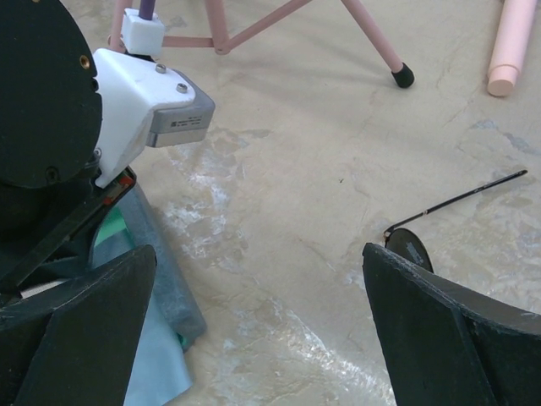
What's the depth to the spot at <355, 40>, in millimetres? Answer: 484 millimetres
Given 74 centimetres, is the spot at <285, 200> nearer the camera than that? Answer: yes
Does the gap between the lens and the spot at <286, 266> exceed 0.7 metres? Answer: no
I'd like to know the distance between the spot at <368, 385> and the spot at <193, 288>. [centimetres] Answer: 16.6 centimetres
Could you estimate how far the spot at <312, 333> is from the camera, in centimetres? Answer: 30.5 centimetres
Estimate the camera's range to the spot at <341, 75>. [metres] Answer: 0.452 metres
